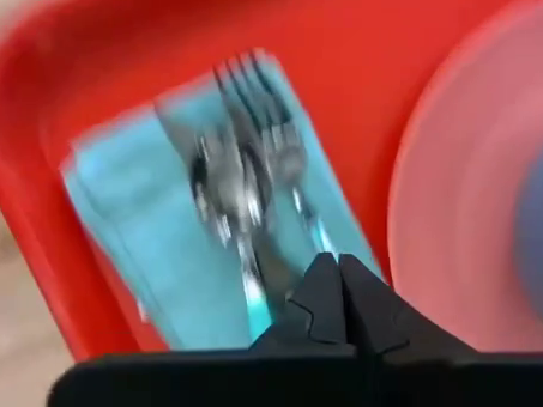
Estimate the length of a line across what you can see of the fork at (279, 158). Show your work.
Real span ≈ 2.2 cm
Opposite edges: (267, 166), (303, 146)
Span in the image = sqrt((303 - 267)^2 + (166 - 146)^2) = 41 px
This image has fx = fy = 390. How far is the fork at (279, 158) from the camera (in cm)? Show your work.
Depth = focal length * real span / span in the image = 390 * 2.2 / 41 = 20.9 cm
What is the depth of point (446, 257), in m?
0.212
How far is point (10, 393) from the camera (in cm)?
21.4
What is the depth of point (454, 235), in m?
0.212
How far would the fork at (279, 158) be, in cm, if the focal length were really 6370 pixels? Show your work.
Depth = focal length * real span / span in the image = 6370 * 2.2 / 41 = 341.8 cm
